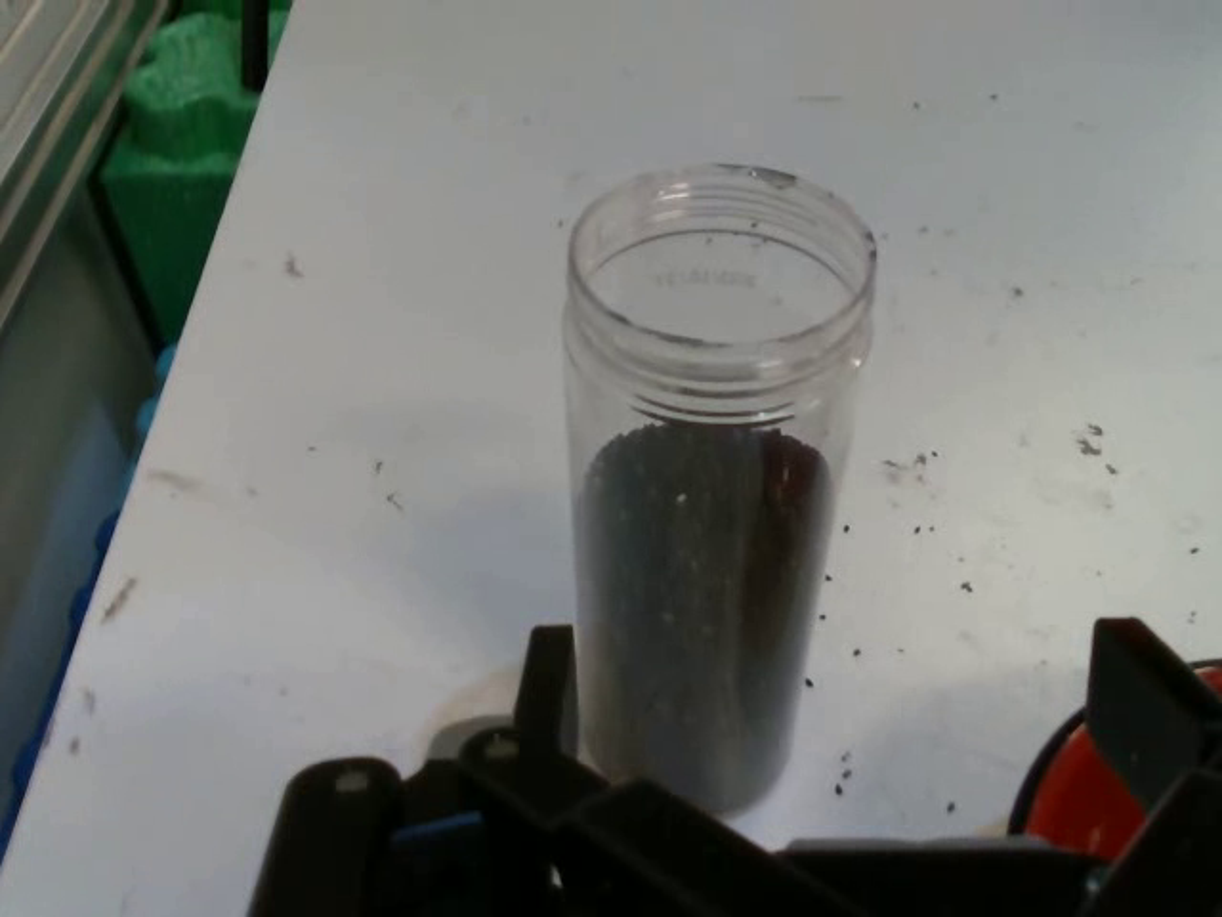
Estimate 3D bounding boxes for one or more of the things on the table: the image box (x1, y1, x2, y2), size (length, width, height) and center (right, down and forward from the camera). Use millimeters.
clear plastic jar: [563, 164, 876, 812]; [61, 59, 180]; [24, 23, 296] mm

